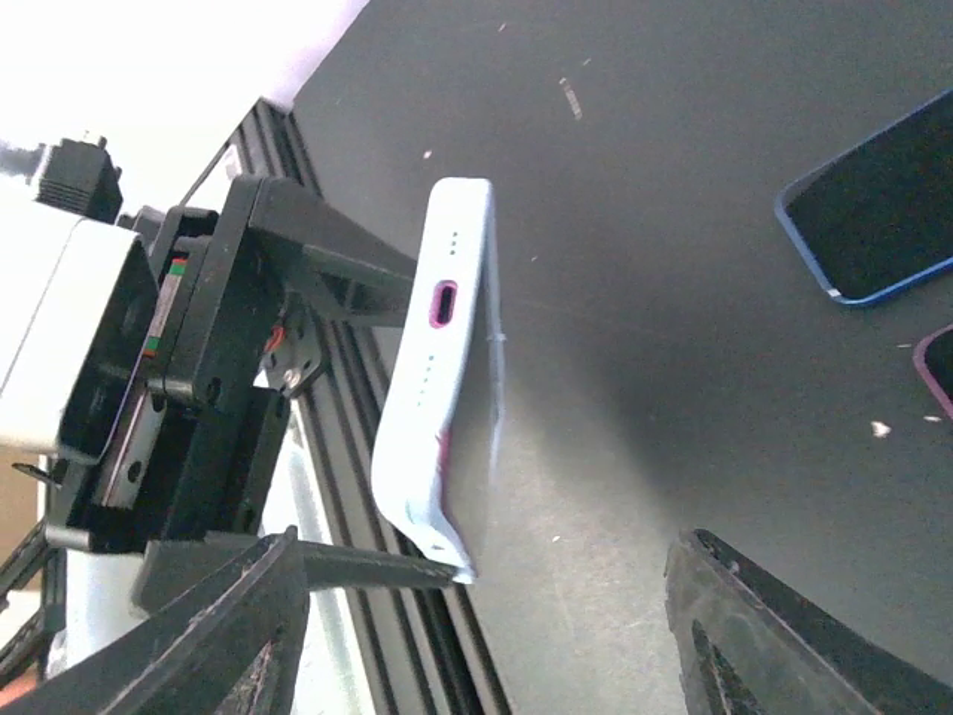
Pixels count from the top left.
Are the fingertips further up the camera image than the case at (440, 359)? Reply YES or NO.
NO
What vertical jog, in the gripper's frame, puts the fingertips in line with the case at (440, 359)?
26 millimetres up
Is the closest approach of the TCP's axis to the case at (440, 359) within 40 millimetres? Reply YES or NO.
YES
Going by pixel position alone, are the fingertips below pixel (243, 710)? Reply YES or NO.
NO
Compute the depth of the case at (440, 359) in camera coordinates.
104 millimetres
